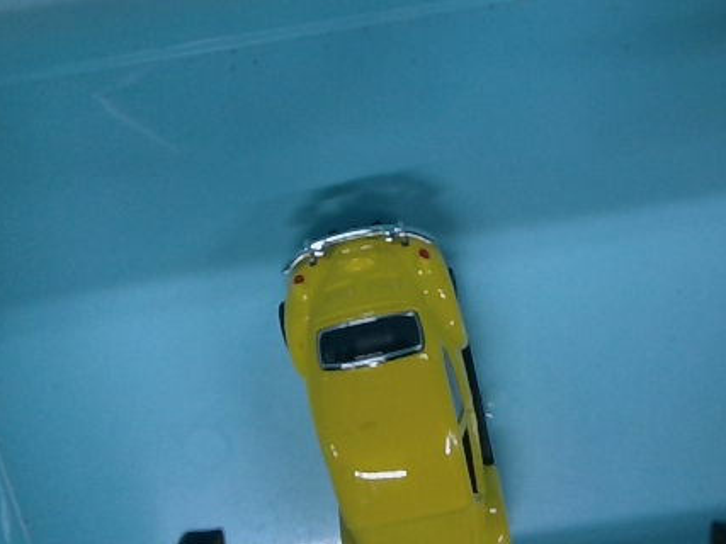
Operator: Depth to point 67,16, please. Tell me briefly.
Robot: It's roughly 122 mm from the lens.
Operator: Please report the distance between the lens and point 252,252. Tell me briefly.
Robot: 220 mm from the camera.
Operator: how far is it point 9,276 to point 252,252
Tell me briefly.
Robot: Close to 69 mm.
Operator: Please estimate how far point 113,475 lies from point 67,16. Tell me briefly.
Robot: My estimate is 161 mm.
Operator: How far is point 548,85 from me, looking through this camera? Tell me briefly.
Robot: Around 200 mm.
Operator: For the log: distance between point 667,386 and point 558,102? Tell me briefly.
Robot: It comes to 89 mm.
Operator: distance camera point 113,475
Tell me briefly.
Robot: Maybe 245 mm.
